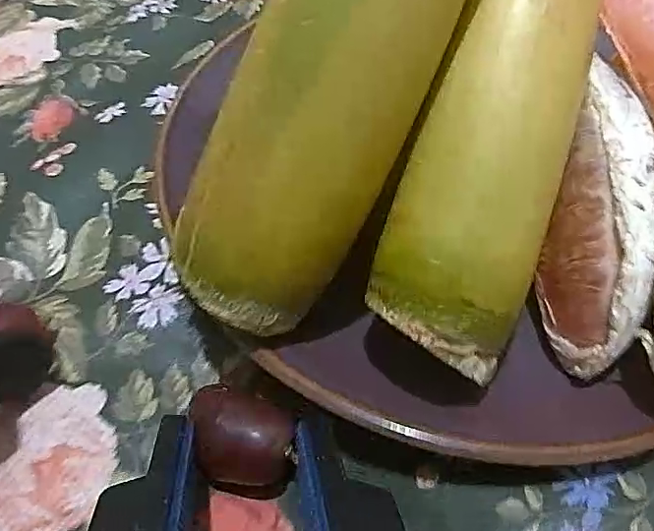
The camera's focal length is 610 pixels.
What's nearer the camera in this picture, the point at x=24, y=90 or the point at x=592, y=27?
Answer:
That's the point at x=592, y=27.
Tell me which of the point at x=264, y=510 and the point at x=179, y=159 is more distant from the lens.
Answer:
The point at x=179, y=159 is further away.
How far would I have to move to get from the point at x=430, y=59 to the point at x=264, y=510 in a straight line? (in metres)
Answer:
Approximately 0.093 meters.
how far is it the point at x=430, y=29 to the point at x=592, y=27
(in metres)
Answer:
I get 0.041 meters.
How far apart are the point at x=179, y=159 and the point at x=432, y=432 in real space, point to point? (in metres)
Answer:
Around 0.101 meters, point to point.
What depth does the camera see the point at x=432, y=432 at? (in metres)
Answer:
The depth is 0.113 meters.
